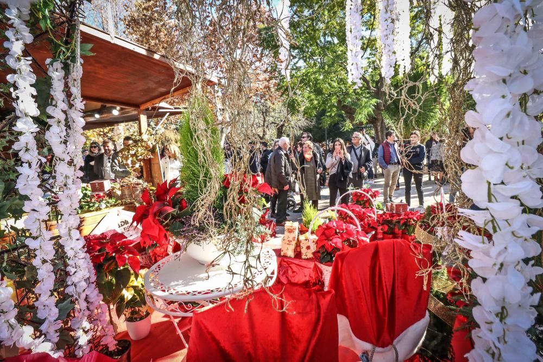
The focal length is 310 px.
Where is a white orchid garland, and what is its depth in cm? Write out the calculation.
Position in the image: (69, 202)
Edges: (58, 61), (88, 350)
Size in pixels = sqrt((88 - 58)^2 + (350 - 61)^2) = 291 px
Actual size: about 110.3 cm
Depth = focal length * actual size / size in pixels = 310 * 110.3 / 291 = 117.5 cm
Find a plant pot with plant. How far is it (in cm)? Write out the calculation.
Position in the image: (114, 275)
Edges: (109, 231), (121, 360)
Size in pixels = sqrt((121 - 109)^2 + (360 - 231)^2) = 130 px
Actual size: about 62.9 cm
Depth = focal length * actual size / size in pixels = 310 * 62.9 / 130 = 150.0 cm
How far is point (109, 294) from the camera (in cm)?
153.2
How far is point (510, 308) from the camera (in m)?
0.759
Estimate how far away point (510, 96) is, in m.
0.725
